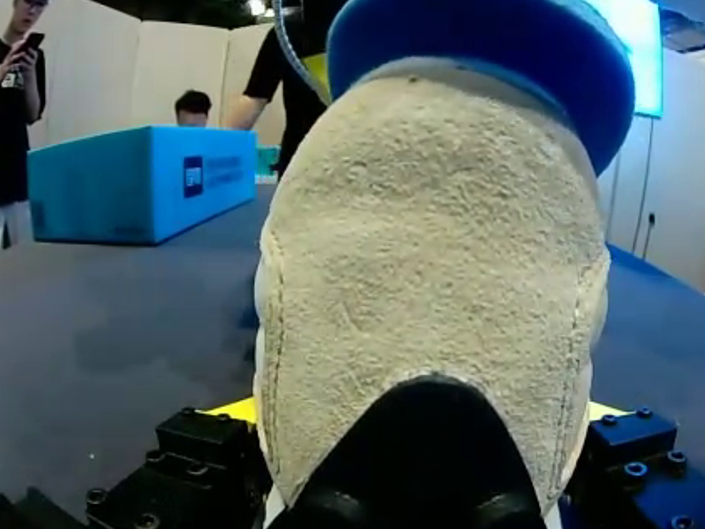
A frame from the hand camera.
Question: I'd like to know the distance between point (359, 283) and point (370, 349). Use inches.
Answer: 0.5 in

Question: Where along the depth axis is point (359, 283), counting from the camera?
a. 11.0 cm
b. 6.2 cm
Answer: b

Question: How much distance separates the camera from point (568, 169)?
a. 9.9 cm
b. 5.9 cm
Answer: b

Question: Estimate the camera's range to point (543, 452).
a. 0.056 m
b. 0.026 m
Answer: a

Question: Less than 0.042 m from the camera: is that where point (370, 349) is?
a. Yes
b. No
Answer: b

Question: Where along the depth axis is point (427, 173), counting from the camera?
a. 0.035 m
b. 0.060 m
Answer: b

